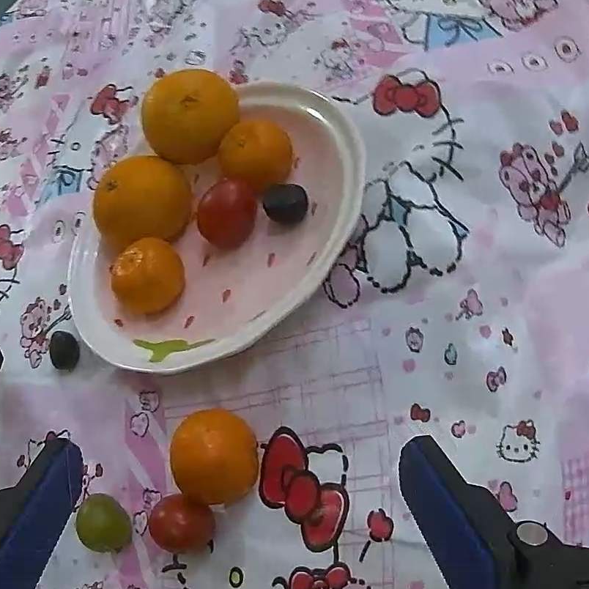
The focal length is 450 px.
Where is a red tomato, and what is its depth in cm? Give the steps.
Location: (228, 209)
Endpoints: (220, 247), (232, 178)
Apparent size = √((232 - 220)² + (247 - 178)²) = 70 px
True size ≈ 3.9 cm
Depth = focal length × true size / apparent size = 450 × 3.9 / 70 = 25.1 cm
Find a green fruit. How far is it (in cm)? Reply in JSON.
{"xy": [102, 523], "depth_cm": 21.3}
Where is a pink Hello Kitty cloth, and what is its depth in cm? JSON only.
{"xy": [586, 63], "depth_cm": 15.8}
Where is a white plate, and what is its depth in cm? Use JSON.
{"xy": [236, 294], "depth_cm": 24.4}
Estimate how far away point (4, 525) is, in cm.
7.2
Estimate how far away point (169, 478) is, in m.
0.225
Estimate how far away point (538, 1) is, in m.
0.179
